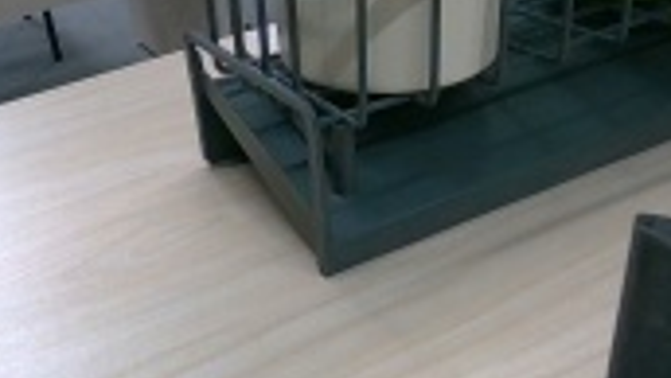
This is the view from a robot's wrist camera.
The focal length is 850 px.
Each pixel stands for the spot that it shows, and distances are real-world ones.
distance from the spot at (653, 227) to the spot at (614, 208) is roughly 230 mm
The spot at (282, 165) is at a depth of 298 mm.
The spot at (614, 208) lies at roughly 320 mm from the camera.
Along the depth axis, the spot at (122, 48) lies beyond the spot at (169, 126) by 1759 mm.
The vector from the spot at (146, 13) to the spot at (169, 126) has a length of 1745 mm.
